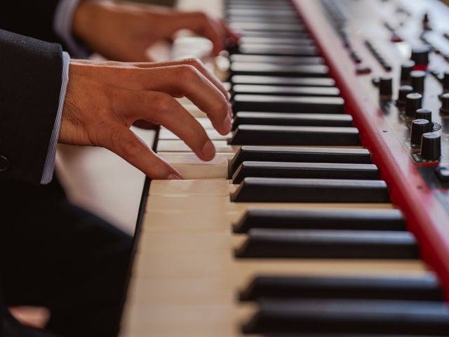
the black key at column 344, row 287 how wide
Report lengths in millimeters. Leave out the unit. 10
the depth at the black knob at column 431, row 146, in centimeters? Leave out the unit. 53
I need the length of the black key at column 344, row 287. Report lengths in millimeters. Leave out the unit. 97
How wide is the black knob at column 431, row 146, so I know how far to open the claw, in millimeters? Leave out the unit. 12
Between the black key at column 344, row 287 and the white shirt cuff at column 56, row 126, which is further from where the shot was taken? white shirt cuff
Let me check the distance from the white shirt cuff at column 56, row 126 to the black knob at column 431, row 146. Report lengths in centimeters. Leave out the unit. 23
